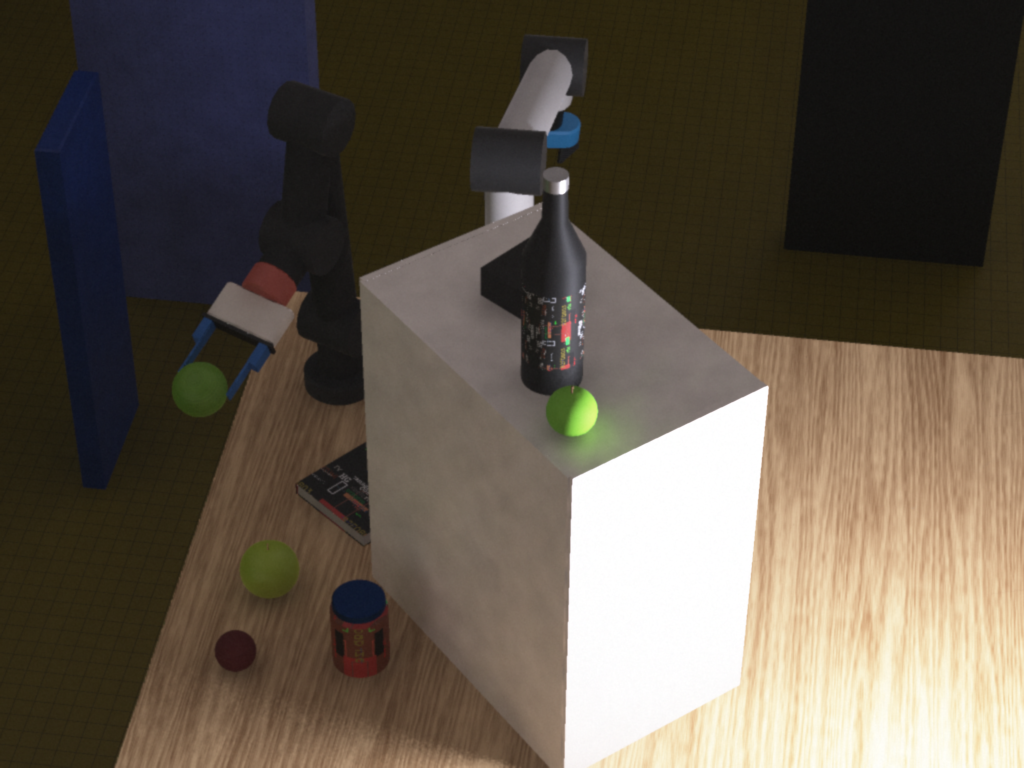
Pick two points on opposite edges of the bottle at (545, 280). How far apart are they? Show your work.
Real size ≈ 7.4 cm
Edges: (522, 280), (585, 282)
Size in the image = √((585 − 522)² + (282 − 280)²) = 63 px
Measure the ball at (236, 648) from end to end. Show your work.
Real size ≈ 5.5 cm
Edges: (236, 630), (236, 671)
Size in the image = 671 − 630 = 41 px
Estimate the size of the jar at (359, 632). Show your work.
Real size ≈ 13.4 cm
Edges: (358, 580), (361, 677)
Size in the image = √((361 − 358)² + (677 − 580)²) = 97 px
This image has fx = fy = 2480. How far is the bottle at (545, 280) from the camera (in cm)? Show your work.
Distance from the camera = focal length × real size ÷ size in the image = 2480 × 7.4 ÷ 63 = 291.3 cm
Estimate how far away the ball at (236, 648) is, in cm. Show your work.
Distance from the camera = focal length × real size ÷ size in the image = 2480 × 5.5 ÷ 41 = 332.7 cm
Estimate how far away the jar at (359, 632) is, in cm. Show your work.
Distance from the camera = focal length × real size ÷ size in the image = 2480 × 13.4 ÷ 97 = 342.6 cm
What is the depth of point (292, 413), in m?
3.782
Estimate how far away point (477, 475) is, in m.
3.094
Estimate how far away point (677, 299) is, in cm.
547.3
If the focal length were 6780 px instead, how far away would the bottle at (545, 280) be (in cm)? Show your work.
Distance from the camera = focal length × real size ÷ size in the image = 6780 × 7.4 ÷ 63 = 796.4 cm
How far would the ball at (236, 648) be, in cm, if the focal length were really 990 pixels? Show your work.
Distance from the camera = focal length × real size ÷ size in the image = 990 × 5.5 ÷ 41 = 132.8 cm
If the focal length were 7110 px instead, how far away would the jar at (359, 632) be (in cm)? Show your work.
Distance from the camera = focal length × real size ÷ size in the image = 7110 × 13.4 ÷ 97 = 982.2 cm
